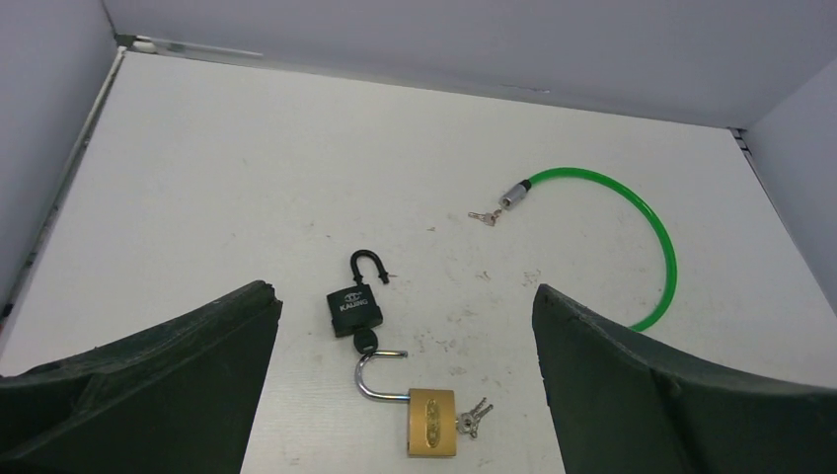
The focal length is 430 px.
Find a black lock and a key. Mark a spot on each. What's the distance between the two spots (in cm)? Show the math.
Black lock: at (355, 311), depth: about 48.6 cm
Key: at (469, 419), depth: about 47.6 cm
Difference in the image plane: about 17.5 cm
Depth difference = 48.6 - 47.6 = 1.0 cm
Total distance = sqrt(difference in the image plane^2 + depth difference^2) = sqrt(17.5^2 + 1.0^2) = 17.5 cm
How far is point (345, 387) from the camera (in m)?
0.468
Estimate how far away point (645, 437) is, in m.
0.072
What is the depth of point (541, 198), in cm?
66.0
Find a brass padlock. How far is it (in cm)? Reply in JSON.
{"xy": [431, 432], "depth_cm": 44.7}
